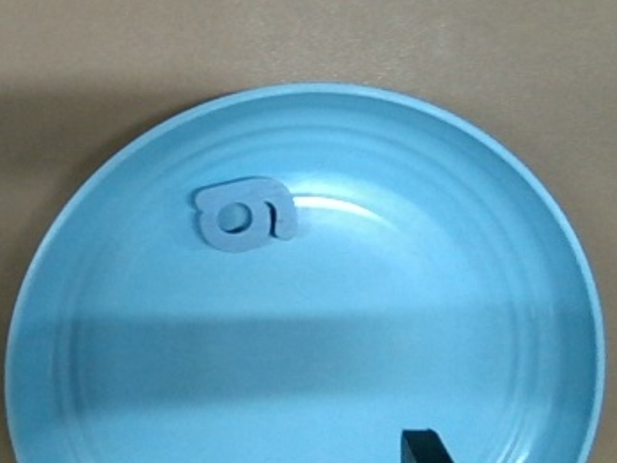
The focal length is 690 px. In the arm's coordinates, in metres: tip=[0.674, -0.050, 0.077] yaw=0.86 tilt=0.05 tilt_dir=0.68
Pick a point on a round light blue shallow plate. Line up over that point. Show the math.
Round light blue shallow plate: pixel (211, 400)
Where the gripper would land: (201, 336)
Offset right in the image: about 0.003 m
Offset up in the image: about -0.024 m
Image right, in the arm's axes = (cos(yaw), sin(yaw)) = (cos(0.86), sin(0.86)) = (0.652, 0.758)
Image up, in the arm's axes = (-sin(yaw), cos(yaw)) = (-0.758, 0.652)
Move = offset right * image right + offset up * image up = 0.003 * (0.652, 0.758) + (-0.024) * (-0.758, 0.652) = (0.020, -0.013) m
Target = tip + move = (0.674, -0.050) + (0.020, -0.013) = (0.694, -0.063) m
Distance to move = sqrt(0.020^2 + (-0.013)^2) = 0.024 m
Lined up already (within 0.02 m)? 0.024 >= 0.02, so no
